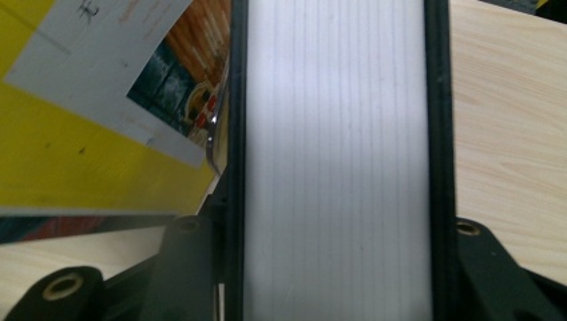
- the point at 500,90 z distance from camera (millimetres): 297
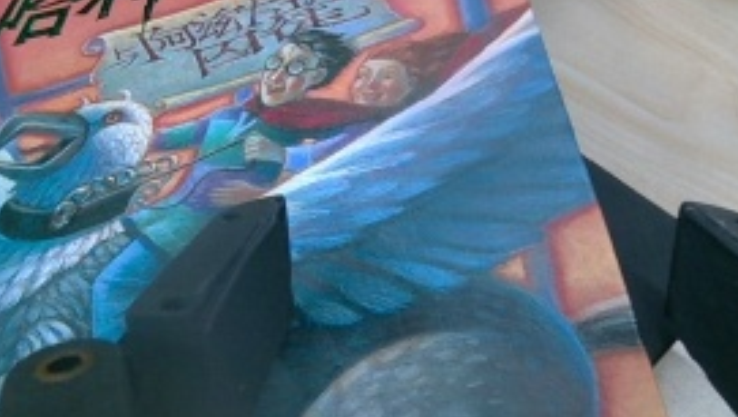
- the point at 333,306 z distance from camera (millimetres): 104
